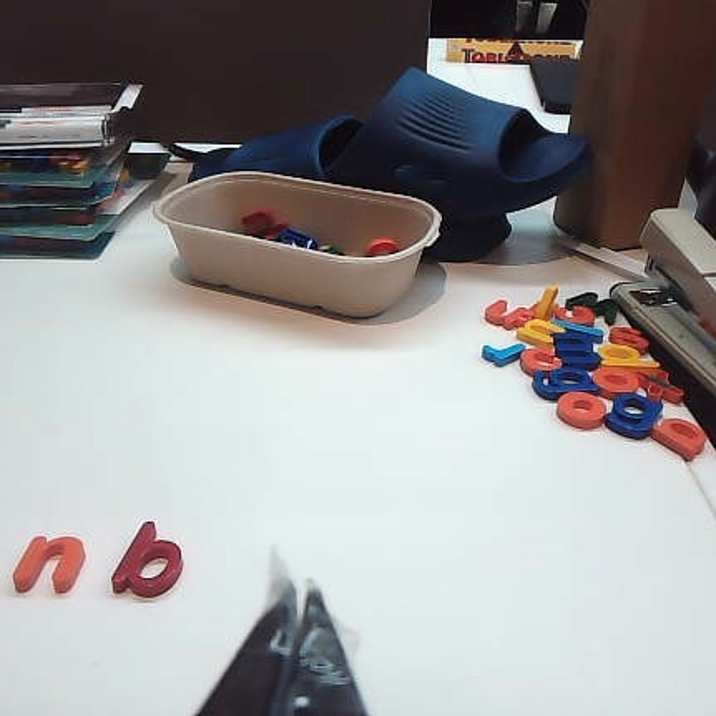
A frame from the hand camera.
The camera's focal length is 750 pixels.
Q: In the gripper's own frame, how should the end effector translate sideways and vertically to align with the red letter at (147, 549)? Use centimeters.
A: Left by 8 centimeters, down by 15 centimeters
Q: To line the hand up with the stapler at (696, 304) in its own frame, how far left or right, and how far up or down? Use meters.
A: Right by 0.19 meters, down by 0.13 meters
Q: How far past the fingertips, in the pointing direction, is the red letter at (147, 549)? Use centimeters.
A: 14 centimeters
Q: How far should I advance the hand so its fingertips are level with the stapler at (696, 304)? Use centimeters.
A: 31 centimeters
